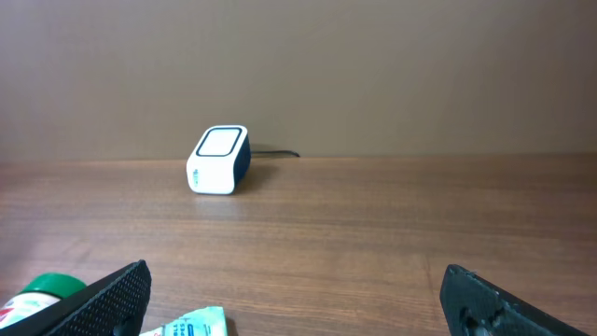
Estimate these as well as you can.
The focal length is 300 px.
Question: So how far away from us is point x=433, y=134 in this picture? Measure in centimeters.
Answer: Around 58.0 cm.

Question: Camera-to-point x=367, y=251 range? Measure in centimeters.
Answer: Looks like 36.7 cm.

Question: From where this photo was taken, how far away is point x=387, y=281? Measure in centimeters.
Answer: Somewhere near 32.2 cm.

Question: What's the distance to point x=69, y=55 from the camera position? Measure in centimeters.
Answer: It's 62.7 cm away.

